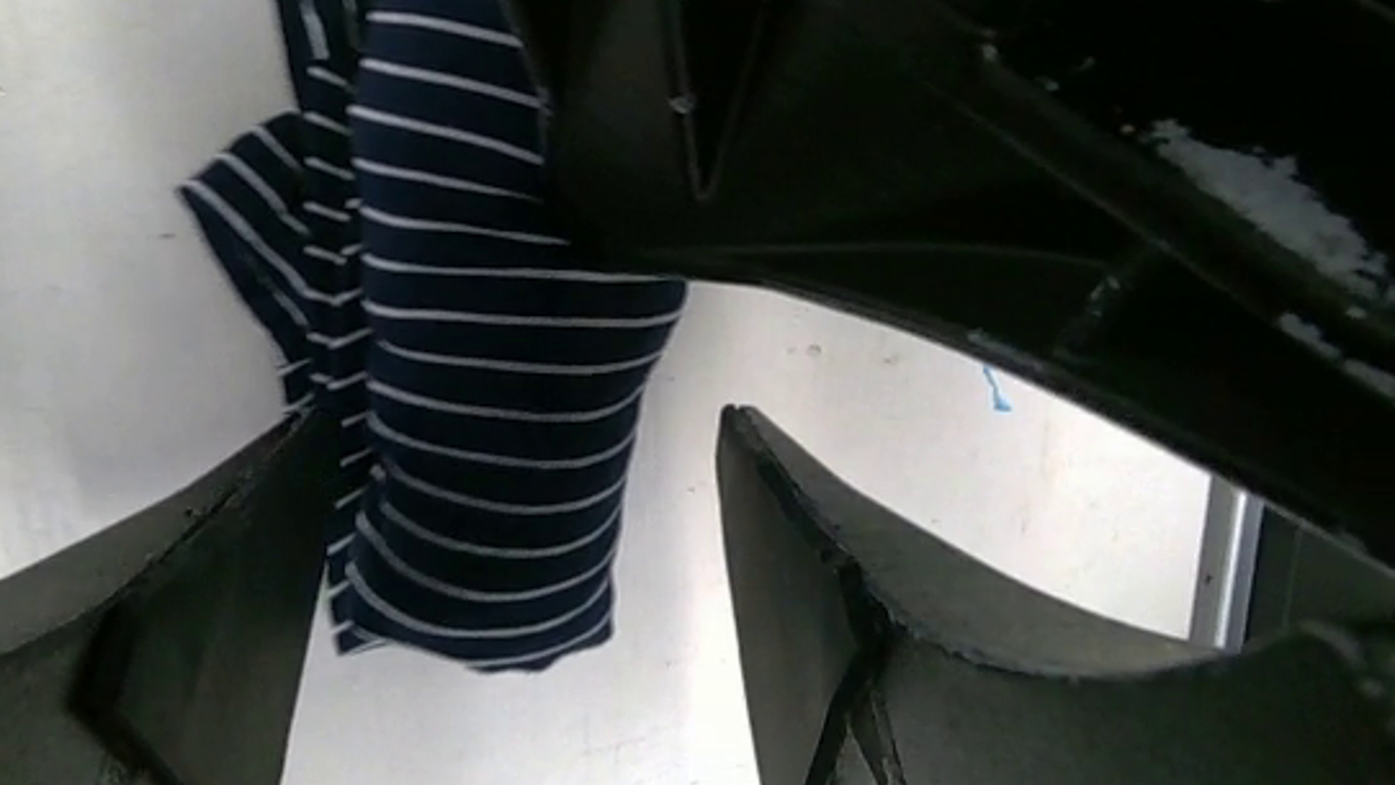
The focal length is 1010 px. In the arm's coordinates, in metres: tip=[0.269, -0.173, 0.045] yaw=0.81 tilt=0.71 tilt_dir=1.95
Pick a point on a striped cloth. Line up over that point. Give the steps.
Striped cloth: at (379, 222)
Where the gripper would land: (532, 423)
Error right in the image ≈ -0.020 m
Error up in the image ≈ 0.030 m
Image right, in the arm's axes = (cos(yaw), sin(yaw)) = (cos(0.81), sin(0.81)) = (0.689, 0.724)
Image up, in the arm's axes = (-sin(yaw), cos(yaw)) = (-0.724, 0.689)
Move = error right · image right + error up · image up = -0.020 · (0.689, 0.724) + 0.030 · (-0.724, 0.689) = (-0.035, 0.006) m
Target = tip + move = (0.269, -0.173) + (-0.035, 0.006) = (0.234, -0.167) m
Distance to move = √((-0.035)² + 0.006²) = 0.036 m
Lined up before the move (within 0.02 m)? 0.036 ≥ 0.02, so no
